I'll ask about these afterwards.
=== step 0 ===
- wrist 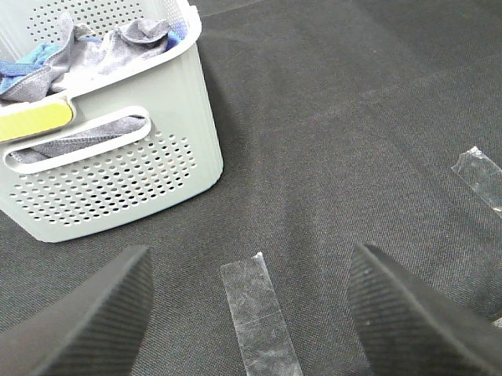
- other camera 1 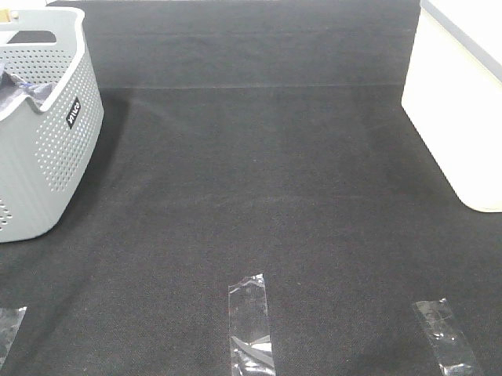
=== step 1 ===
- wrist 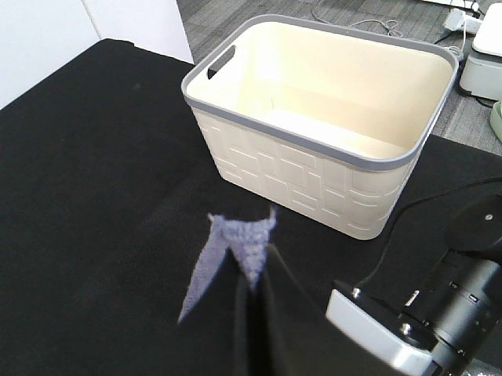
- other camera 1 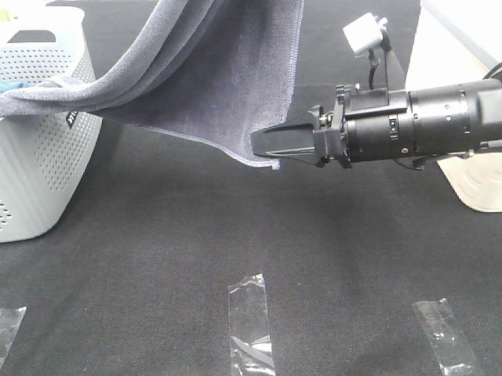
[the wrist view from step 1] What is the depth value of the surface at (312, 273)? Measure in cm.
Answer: 58.9 cm from the camera.
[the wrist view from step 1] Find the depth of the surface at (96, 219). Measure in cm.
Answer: Roughly 71.4 cm.
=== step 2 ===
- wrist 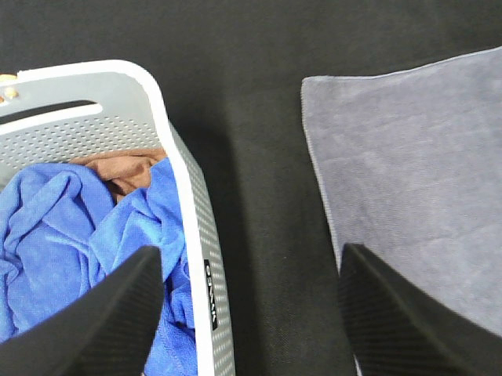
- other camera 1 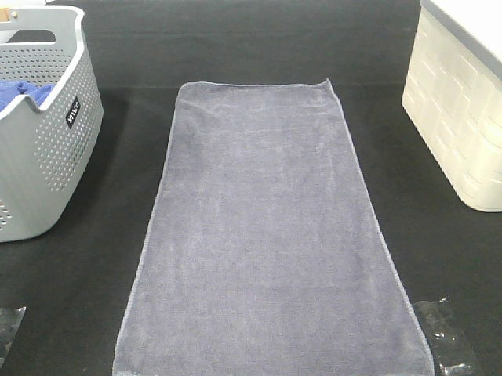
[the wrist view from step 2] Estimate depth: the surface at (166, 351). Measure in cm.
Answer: 32.9 cm, roughly.
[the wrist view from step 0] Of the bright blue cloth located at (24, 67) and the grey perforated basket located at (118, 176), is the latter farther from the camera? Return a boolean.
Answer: False
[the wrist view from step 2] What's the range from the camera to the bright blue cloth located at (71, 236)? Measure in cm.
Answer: About 39.4 cm from the camera.
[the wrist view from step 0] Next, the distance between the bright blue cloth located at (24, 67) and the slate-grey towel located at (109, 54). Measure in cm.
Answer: Roughly 11.5 cm in a straight line.
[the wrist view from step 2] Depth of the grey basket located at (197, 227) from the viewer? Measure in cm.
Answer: About 30.4 cm.
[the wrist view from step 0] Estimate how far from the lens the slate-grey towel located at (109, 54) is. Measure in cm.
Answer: Looks like 50.8 cm.
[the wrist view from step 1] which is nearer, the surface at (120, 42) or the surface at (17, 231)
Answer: Going with the surface at (17, 231).
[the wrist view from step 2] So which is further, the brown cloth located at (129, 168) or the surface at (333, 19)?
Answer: My answer is the surface at (333, 19).
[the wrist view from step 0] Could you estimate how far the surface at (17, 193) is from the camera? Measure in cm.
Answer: I'd say 35.6 cm.
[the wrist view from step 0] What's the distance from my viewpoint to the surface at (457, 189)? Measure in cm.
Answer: 41.8 cm from the camera.
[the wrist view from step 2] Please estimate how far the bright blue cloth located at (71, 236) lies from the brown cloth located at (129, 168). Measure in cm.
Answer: Close to 9.5 cm.
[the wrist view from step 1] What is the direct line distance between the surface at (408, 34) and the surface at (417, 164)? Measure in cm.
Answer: It comes to 184.5 cm.
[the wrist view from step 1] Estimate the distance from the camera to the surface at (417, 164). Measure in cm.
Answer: Maybe 69.5 cm.
